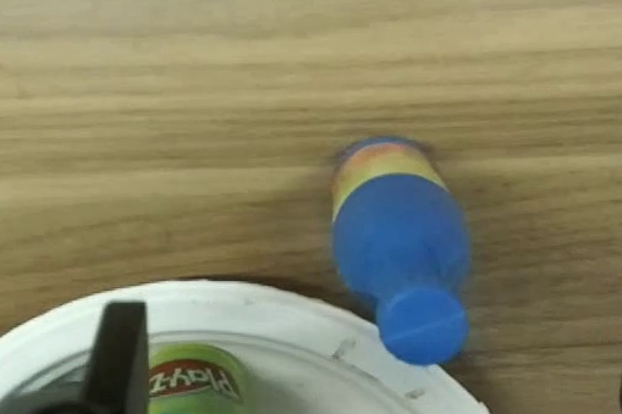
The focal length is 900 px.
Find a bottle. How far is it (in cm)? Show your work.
Position in the image: (398, 231)
Edge pixels: (332, 250), (468, 250)
Size in pixels = 468 - 332 = 136 px
True size: about 3.1 cm
Depth = focal length * true size / size in pixels = 900 * 3.1 / 136 = 20.5 cm
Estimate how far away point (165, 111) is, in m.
0.27
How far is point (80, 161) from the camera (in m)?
0.28
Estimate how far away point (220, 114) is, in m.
0.27
